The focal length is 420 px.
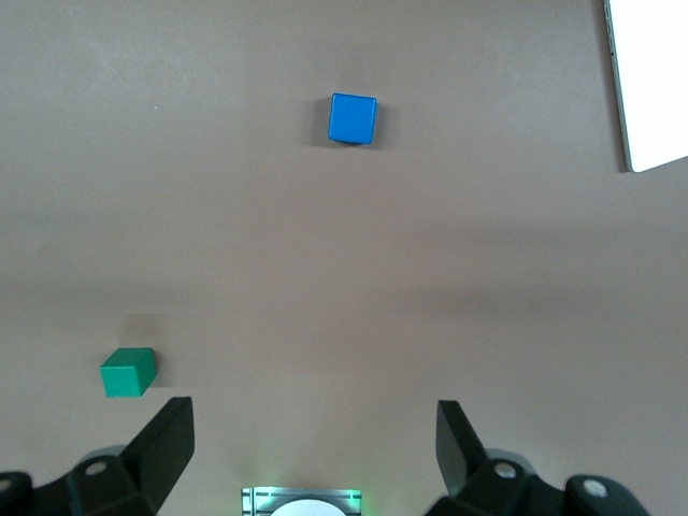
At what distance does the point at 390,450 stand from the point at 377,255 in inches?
12.79

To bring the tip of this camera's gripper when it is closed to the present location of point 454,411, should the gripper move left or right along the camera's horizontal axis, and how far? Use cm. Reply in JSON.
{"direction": "right", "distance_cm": 4.6}

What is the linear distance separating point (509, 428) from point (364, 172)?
17.97 inches

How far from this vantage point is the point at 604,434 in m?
0.654

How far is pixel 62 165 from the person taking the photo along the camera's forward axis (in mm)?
515

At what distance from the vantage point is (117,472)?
0.106m

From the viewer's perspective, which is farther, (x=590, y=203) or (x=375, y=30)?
(x=590, y=203)

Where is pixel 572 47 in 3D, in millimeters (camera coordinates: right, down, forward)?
(267, -251, 488)

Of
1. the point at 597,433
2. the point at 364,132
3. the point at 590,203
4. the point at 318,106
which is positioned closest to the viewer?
the point at 364,132

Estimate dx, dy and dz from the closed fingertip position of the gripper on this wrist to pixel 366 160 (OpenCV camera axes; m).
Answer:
(0.035, -0.184, 0.357)

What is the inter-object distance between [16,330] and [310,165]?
1.563 feet

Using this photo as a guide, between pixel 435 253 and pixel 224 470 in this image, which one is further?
pixel 224 470

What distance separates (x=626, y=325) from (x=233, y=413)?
59.3cm

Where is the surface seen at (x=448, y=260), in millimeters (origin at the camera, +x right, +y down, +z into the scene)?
(138, 1, 562)

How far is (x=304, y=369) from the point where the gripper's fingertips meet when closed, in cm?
45.8

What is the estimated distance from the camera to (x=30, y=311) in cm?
57.2

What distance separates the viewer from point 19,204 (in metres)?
0.528

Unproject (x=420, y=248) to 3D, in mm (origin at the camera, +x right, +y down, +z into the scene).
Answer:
(99, -14, 557)

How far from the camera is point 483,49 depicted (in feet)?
1.596

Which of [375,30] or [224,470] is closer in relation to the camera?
[375,30]

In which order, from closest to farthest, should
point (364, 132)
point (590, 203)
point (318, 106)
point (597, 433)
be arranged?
1. point (364, 132)
2. point (318, 106)
3. point (590, 203)
4. point (597, 433)

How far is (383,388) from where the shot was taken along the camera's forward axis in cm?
62.0

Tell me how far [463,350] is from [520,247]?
0.168 m

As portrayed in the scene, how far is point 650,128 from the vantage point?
1.678 ft

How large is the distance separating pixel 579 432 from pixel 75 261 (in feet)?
2.580

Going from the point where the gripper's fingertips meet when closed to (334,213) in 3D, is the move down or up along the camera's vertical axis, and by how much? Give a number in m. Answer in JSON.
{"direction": "up", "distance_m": 0.120}

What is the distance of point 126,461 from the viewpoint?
0.375ft
